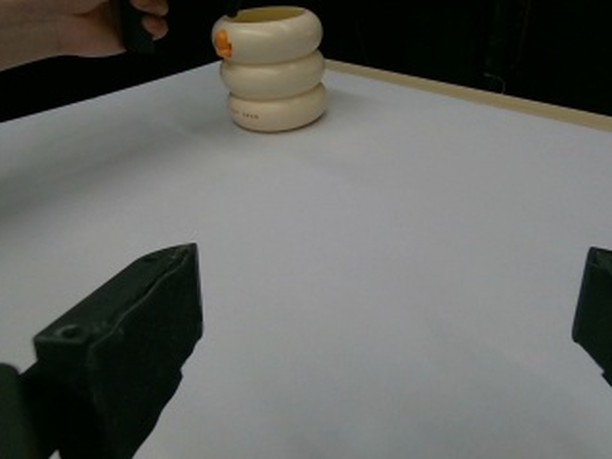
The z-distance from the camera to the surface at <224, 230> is 29.3 cm.
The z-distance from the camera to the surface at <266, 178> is 34.4 cm.
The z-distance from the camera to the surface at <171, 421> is 18.4 cm.
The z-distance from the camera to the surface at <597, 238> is 23.9 cm.
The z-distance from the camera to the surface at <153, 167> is 38.2 cm.
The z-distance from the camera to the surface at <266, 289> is 24.1 cm.
